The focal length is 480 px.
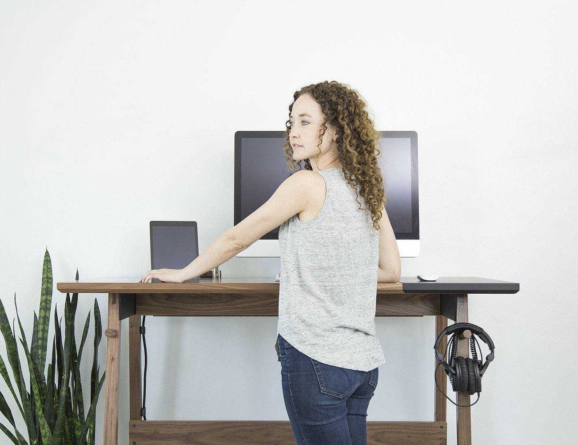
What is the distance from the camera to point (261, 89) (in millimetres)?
2289

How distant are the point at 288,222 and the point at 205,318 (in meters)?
1.31

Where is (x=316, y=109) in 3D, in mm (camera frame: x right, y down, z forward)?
(66, -276, 1177)

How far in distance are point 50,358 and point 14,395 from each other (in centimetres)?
38

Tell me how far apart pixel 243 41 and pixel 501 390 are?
2.04m

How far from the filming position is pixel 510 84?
2299mm

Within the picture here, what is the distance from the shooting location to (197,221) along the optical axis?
2.28m

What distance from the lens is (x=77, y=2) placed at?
7.63 ft

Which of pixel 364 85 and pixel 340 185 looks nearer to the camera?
pixel 340 185

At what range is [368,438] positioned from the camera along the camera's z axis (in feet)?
6.70

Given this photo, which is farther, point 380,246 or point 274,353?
point 274,353

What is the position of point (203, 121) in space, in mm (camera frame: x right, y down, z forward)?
(-405, -480, 2291)

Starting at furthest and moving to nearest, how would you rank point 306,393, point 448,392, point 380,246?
point 448,392 → point 380,246 → point 306,393

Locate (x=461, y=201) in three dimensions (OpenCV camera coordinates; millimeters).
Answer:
(811, -99, 2270)

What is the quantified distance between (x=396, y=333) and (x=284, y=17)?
1591mm

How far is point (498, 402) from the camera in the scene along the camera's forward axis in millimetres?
2254

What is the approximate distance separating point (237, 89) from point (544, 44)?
1.48 meters

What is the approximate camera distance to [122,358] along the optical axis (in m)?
2.31

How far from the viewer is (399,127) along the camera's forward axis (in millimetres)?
2273

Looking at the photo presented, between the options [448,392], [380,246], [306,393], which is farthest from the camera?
[448,392]

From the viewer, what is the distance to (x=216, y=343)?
2283mm

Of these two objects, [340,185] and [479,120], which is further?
[479,120]

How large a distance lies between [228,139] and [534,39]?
1535 mm
